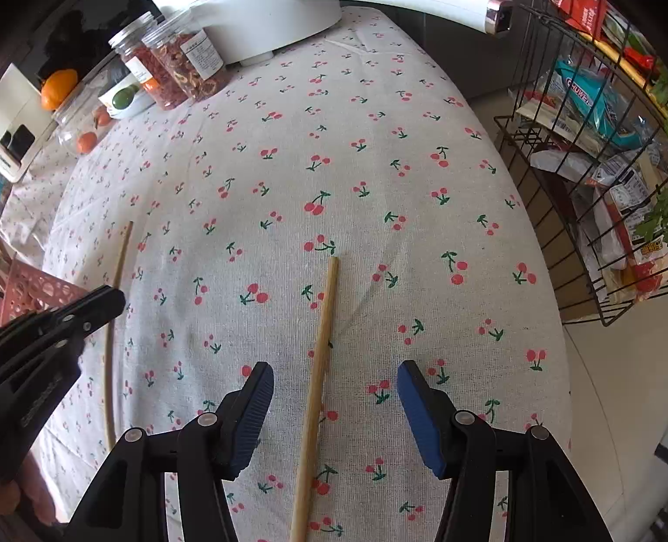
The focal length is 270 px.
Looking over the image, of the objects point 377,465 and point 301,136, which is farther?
point 301,136

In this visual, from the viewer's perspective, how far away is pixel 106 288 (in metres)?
0.132

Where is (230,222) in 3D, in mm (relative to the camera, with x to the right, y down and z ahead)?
(-68, -34, 168)

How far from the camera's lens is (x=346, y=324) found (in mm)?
131

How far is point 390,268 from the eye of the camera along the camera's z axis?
13.6cm

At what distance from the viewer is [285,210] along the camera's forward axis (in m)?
0.162

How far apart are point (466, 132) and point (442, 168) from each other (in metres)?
0.045

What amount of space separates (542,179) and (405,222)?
0.821 ft

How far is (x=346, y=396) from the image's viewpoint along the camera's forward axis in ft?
0.386

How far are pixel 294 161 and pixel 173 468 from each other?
0.183 metres

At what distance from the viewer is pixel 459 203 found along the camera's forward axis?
14.0 centimetres

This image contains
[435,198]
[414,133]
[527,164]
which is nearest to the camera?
[435,198]

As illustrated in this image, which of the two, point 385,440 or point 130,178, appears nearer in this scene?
point 385,440

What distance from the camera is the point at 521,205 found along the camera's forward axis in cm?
13.6

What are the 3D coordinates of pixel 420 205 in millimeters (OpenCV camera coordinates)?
(49, -38, 145)

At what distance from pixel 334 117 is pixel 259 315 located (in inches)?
6.12

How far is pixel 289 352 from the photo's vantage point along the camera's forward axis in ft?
0.430

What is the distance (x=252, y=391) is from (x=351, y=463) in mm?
62

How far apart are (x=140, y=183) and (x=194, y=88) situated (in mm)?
125

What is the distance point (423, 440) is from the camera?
74 millimetres

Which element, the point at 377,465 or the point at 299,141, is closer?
the point at 377,465

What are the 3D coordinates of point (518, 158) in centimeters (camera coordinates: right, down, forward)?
(23.9, -15.6, 27.1)

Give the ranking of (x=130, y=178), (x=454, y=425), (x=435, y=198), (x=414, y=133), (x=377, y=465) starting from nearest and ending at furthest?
(x=454, y=425)
(x=377, y=465)
(x=435, y=198)
(x=414, y=133)
(x=130, y=178)
